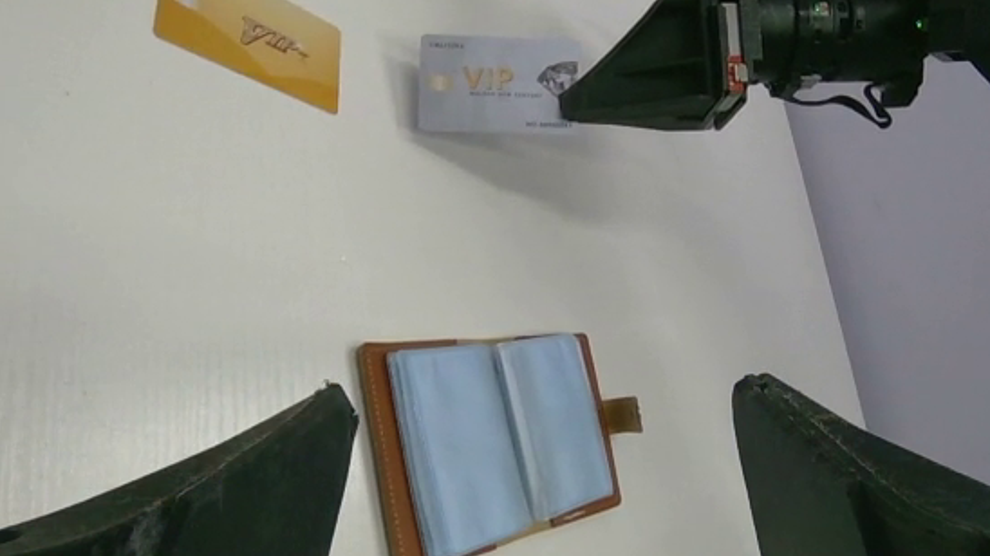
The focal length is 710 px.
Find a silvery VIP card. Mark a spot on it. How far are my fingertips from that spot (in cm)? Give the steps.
Where the fingertips would meet: at (543, 390), depth ≈ 14.9 cm
Silvery VIP card: at (483, 83), depth ≈ 38.3 cm
Ahead = object depth − fingertip depth = 38.3 − 14.9 = 23.4 cm
Right of the fingertips ≈ -4.3 cm
Down from the fingertips ≈ -13.7 cm
Distance = √(ahead² + right² + down²) = √(23.4² + (-4.3)² + (-13.7)²) = 27.5 cm
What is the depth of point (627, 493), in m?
0.435
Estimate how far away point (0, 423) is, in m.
0.212
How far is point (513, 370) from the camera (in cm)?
37.6
